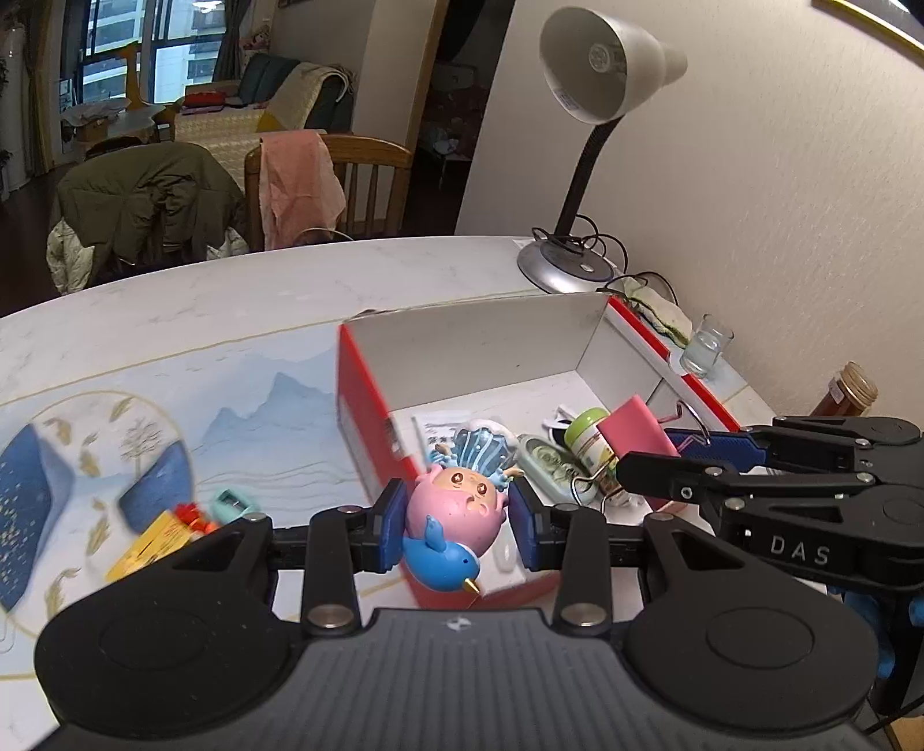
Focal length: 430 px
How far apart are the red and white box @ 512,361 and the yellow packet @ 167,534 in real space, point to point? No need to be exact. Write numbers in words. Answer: three hundred forty-five millimetres
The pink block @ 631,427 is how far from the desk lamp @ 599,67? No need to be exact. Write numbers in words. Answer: four hundred twenty-nine millimetres
